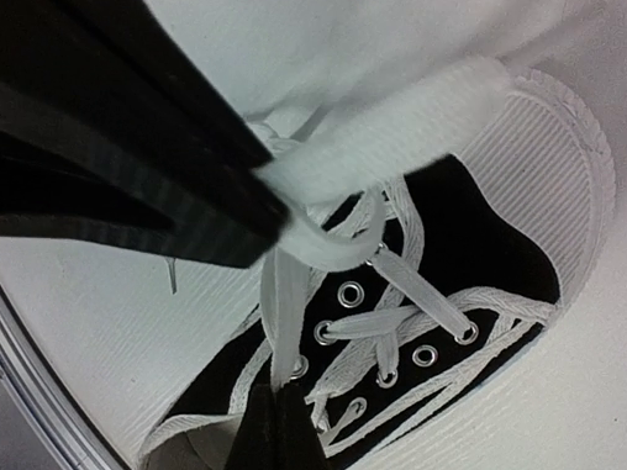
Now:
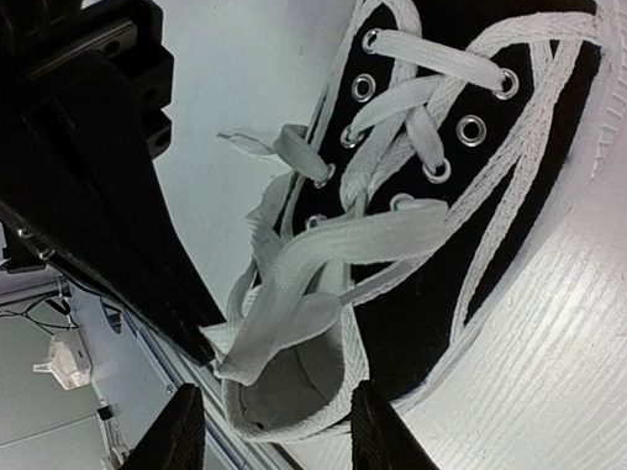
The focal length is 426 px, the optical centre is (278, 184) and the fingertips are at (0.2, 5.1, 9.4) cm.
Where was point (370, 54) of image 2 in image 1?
[369, 268]
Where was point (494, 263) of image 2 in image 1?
[400, 437]
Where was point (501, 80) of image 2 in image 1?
[465, 330]
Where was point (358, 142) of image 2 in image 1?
[331, 342]
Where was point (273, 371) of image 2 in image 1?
[167, 447]
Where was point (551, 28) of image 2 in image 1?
[521, 311]
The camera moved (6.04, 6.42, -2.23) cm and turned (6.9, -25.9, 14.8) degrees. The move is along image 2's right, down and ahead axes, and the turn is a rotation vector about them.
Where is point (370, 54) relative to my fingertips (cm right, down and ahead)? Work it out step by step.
Match in image 1: (369, 268)
Lens distortion: small
Without the rotation = (369, 268) rotated by (-6.9, 25.9, -14.8) degrees = (651, 288)
Shift in x = 651 - 370 = 281 px
Pixels from centre = 651 - 278 = 373 px
Depth = (focal length · move right - pixels from centre · move ahead) / shift = (426 · 6.04 - 373 · (-2.23)) / 281 = (2573.04 - (-831.79)) / 281 = 3404.83 / 281 = 12.1 cm
Right of the camera ≈ 2.8 cm
Down from the camera ≈ -3.9 cm
Offset = (right, down, depth) - fingertips = (2.8, -3.9, 12.1) - (0.2, 5.1, 9.4) = (2.6, -9.0, 2.7) cm
Between the fingers? no
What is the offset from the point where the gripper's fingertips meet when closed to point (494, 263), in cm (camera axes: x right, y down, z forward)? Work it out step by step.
Match in image 1: (400, 437)
Lens distortion: too large to triangulate
Depth ≈ 10.9 cm
Right of the camera ≈ 6.1 cm
Down from the camera ≈ 2.2 cm
Offset = (right, down, depth) - fingertips = (6.1, 2.2, 10.9) - (0.2, 5.1, 9.4) = (5.9, -2.9, 1.5) cm
Between the fingers? no
